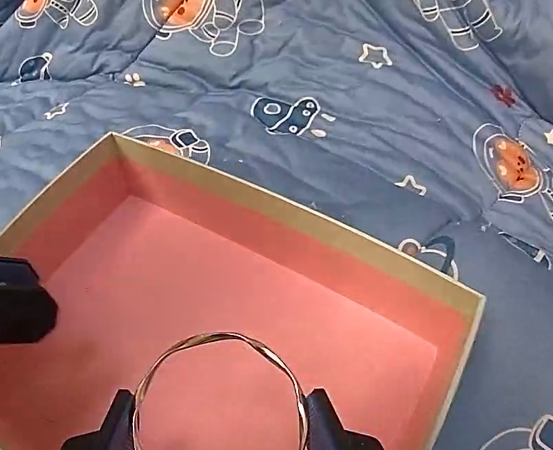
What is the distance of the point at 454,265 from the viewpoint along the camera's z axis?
0.661 ft

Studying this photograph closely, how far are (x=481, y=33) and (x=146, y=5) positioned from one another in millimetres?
273

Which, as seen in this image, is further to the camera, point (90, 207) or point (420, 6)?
point (420, 6)

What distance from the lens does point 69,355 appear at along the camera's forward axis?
17.8 cm

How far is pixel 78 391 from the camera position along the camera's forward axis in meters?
0.17

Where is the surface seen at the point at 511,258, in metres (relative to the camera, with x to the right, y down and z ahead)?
(0.128, 0.013, 0.205)

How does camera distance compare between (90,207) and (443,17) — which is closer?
(90,207)

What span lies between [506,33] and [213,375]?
320mm

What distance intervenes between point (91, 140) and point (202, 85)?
4.07 inches

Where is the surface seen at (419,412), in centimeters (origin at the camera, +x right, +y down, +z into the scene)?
(6.1, 7.4, 15.6)

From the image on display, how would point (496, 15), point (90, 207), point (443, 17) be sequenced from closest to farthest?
point (90, 207) < point (496, 15) < point (443, 17)

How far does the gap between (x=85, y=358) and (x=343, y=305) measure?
0.418 feet

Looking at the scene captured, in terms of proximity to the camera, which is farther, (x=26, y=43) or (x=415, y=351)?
(x=26, y=43)

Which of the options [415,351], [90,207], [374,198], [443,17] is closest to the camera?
[415,351]

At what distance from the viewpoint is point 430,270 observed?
0.529ft

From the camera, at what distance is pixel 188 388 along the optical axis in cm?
17.3

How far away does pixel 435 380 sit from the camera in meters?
0.16

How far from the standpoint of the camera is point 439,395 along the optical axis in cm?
13.8

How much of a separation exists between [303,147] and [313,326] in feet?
0.44

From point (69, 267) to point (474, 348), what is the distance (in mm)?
212

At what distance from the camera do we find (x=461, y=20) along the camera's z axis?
0.956ft

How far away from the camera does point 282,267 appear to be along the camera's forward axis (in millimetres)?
215

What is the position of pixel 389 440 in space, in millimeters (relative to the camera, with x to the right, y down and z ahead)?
(52, 90, 161)
